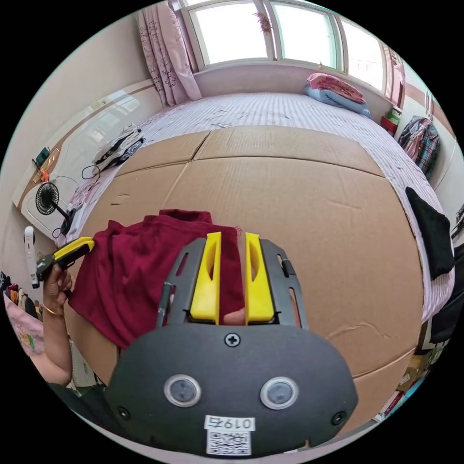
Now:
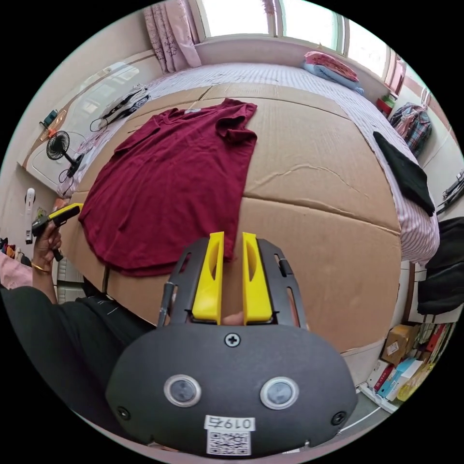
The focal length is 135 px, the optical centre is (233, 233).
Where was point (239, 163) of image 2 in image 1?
hidden
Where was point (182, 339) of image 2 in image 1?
on the gripper
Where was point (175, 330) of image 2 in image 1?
on the gripper
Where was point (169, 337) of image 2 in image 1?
on the gripper
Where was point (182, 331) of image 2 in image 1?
on the gripper
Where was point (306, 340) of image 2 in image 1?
on the gripper
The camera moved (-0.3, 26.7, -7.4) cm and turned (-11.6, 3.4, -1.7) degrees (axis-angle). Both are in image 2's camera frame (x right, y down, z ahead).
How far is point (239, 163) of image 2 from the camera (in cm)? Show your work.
Same point in image 1: hidden, so can't triangulate
Estimated depth ≈ 25.6 cm
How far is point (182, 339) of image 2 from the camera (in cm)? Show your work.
Same point in image 1: it moves with the camera, so can't triangulate
Estimated depth ≈ 4.2 cm
